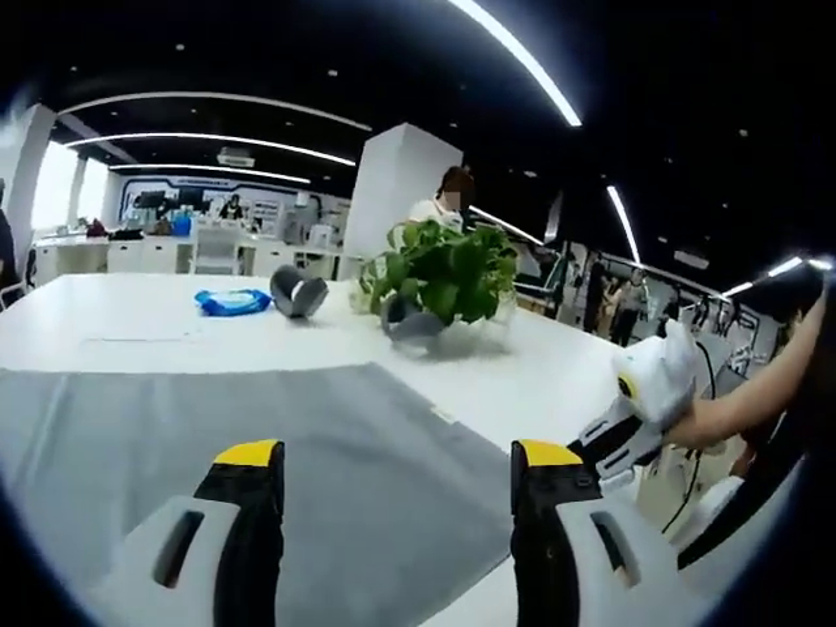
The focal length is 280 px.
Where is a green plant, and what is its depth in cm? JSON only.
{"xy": [457, 274], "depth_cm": 57.7}
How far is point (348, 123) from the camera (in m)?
3.313
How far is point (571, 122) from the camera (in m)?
1.798
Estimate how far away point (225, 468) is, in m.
0.071
